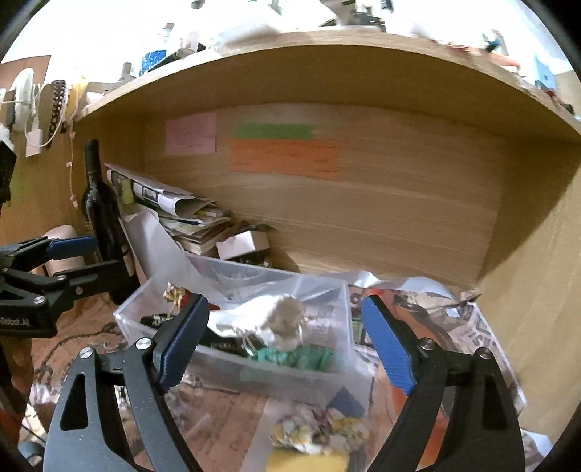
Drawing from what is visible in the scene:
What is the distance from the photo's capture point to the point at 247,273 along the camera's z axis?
342 mm

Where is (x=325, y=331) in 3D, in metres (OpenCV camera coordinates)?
(0.059, 0.134, 0.309)

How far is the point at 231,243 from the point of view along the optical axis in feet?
1.246

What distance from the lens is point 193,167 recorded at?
17.16 inches

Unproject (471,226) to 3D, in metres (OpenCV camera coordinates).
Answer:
(0.331, -0.026, 0.297)

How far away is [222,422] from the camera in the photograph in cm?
16.5

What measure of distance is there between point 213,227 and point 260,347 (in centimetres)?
23.4

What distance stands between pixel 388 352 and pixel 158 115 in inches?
21.93

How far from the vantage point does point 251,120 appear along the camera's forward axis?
1.189ft

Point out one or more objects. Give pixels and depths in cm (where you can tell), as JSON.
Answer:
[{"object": "crumpled multicoloured wad", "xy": [320, 428], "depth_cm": 15.0}, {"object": "clear plastic bin", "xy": [232, 363]}]

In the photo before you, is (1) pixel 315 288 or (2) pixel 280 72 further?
(1) pixel 315 288

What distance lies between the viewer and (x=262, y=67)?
166 millimetres

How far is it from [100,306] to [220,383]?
0.953ft

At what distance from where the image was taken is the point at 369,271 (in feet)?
1.303

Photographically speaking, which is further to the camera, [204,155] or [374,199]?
[204,155]

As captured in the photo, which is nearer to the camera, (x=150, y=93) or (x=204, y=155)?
(x=150, y=93)

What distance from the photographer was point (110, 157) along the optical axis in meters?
0.361

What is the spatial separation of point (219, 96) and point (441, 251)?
1.491 feet
